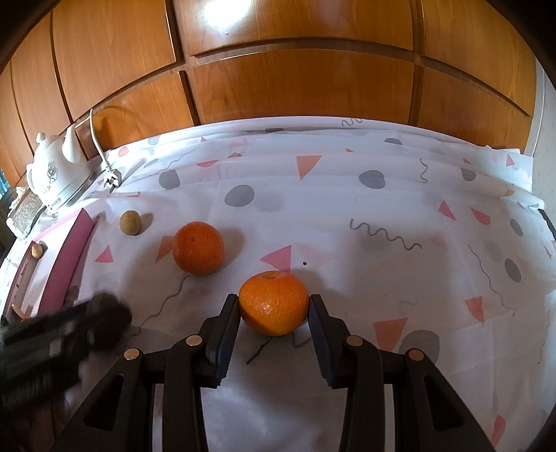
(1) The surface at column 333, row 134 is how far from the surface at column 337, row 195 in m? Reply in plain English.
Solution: About 0.146 m apart.
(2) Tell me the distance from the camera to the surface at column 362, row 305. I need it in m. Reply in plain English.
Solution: Around 0.128 m.
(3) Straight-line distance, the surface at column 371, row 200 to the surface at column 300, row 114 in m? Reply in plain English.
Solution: 0.215 m or so.
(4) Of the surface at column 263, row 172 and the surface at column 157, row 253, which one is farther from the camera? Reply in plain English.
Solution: Looks like the surface at column 263, row 172.
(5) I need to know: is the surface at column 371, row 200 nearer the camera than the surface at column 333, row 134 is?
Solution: yes
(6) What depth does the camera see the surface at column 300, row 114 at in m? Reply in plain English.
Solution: Approximately 0.309 m.
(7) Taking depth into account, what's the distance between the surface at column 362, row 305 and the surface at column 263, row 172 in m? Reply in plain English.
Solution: I'd say 0.163 m.
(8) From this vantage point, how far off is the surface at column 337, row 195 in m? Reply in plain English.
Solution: Looks like 0.198 m.
